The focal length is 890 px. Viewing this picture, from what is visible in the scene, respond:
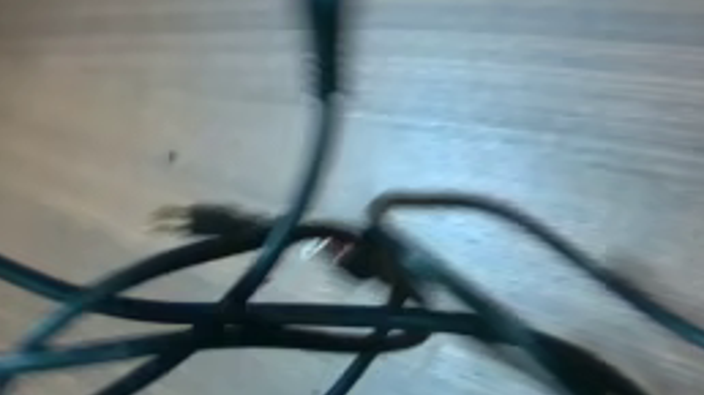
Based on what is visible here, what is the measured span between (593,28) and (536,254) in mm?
97

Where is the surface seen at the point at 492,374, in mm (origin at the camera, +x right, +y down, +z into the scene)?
(55, 71, 359)

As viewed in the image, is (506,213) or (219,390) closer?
(506,213)

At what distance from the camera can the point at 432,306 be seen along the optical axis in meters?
0.38

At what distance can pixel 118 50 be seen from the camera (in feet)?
1.93

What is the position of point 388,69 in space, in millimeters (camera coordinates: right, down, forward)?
(16, -62, 440)

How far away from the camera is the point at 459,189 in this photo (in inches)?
15.58

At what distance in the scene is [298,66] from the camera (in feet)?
1.56

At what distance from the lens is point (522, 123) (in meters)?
0.39

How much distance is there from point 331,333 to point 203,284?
0.311 ft

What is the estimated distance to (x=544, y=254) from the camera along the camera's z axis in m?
0.36

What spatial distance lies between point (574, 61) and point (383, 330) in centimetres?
13.9

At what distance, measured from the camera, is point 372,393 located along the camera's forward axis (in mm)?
389

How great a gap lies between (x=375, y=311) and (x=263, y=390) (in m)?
0.07

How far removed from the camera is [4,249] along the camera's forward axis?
603 mm

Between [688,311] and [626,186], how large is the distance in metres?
0.05

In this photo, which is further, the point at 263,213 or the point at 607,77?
the point at 263,213

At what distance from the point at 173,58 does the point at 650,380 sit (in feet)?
1.14

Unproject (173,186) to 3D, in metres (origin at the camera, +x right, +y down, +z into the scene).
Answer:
(-0.105, -0.006, 0.512)

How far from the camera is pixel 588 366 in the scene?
13.32 inches
